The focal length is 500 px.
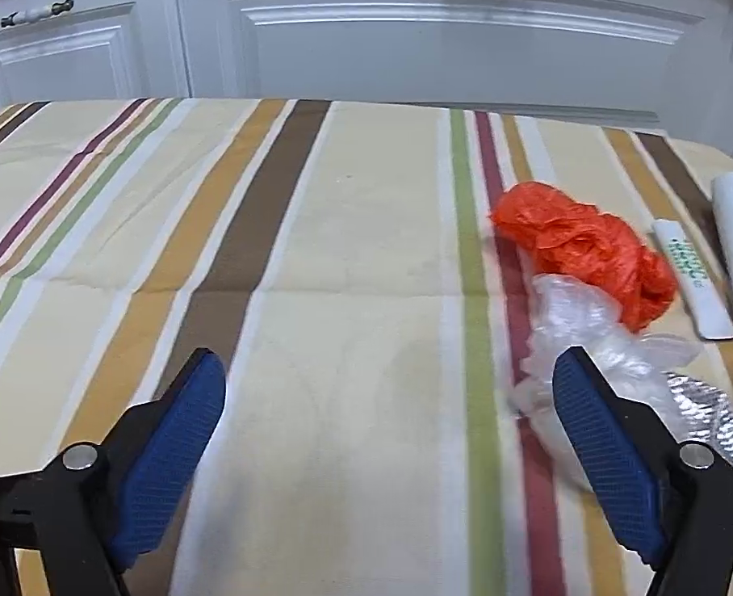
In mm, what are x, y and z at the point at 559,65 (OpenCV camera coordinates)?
(256, -301, 571)

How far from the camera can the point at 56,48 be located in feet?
1.656

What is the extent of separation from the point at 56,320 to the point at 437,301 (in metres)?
0.189

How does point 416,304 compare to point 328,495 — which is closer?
point 328,495

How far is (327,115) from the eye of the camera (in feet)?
1.201

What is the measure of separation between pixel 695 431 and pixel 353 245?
183 mm

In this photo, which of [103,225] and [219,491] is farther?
[103,225]

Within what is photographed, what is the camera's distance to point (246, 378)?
198mm

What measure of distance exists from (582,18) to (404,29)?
23.7 cm

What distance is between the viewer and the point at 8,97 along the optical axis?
540 mm

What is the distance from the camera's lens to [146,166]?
31.5 centimetres

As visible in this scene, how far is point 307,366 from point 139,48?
1.749 ft

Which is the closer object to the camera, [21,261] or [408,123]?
[21,261]

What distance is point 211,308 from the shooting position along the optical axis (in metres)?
0.225

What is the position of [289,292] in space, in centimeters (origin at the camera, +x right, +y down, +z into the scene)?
(-3.6, -0.2, 23.3)

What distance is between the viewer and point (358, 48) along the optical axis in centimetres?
55.0

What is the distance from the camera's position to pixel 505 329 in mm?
214

